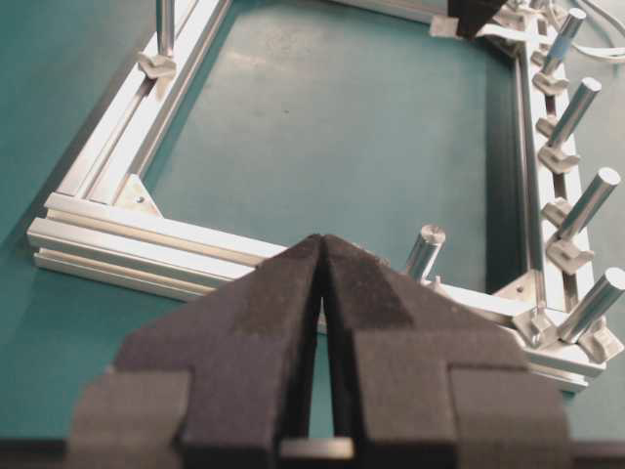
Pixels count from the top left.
**Please report the distance between the lens and the surface at <108, 235>. Measure in inches. Tell me briefly.**
Along the camera's viewing axis, the surface at <108, 235> is 12.6 inches out.

**Give the depth of the surface at <352, 274> relative to the camera. Measure in inches. Tell me briefly.**
The distance between the lens and the surface at <352, 274> is 4.4 inches.

**Is the surface at <151, 84> nearer to the point the photo was taken from than the surface at <304, 80>? Write 1 for yes and 0 for no.**
1

